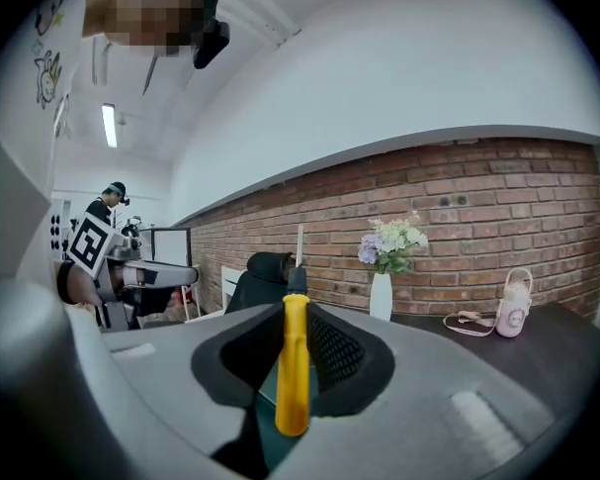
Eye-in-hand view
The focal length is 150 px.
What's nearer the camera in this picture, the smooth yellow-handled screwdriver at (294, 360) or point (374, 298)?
Going with the smooth yellow-handled screwdriver at (294, 360).

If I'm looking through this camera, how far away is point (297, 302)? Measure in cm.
About 10.6cm from the camera.

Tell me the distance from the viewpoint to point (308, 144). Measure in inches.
Close to 23.1in.

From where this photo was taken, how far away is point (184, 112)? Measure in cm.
Roughly 152.6cm from the viewpoint.

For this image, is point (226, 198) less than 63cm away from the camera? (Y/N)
N

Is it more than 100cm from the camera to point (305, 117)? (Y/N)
N

